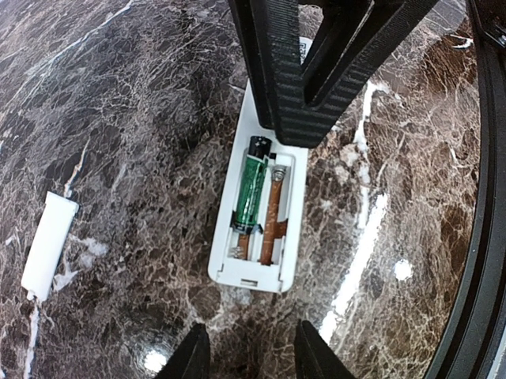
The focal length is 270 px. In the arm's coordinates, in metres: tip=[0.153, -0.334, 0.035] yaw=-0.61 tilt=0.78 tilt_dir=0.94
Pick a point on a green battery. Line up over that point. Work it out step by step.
Green battery: pixel (245, 224)
Where the gripper would land: (251, 325)
Error right in the picture: about -0.002 m
Error up in the picture: about 0.045 m
Picture right, in the arm's axes = (cos(yaw), sin(yaw)) = (cos(-0.61), sin(-0.61)) = (0.820, -0.573)
Picture up, in the arm's axes = (-sin(yaw), cos(yaw)) = (0.573, 0.820)
Move = error right * picture right + error up * picture up = -0.002 * (0.820, -0.573) + 0.045 * (0.573, 0.820) = (0.024, 0.038) m
Goal = tip + move = (0.153, -0.334) + (0.024, 0.038) = (0.177, -0.296) m
Distance to move = sqrt(0.024^2 + 0.038^2) = 0.045 m
Lined up before moving (within 0.02 m)? 0.045 >= 0.02, so no
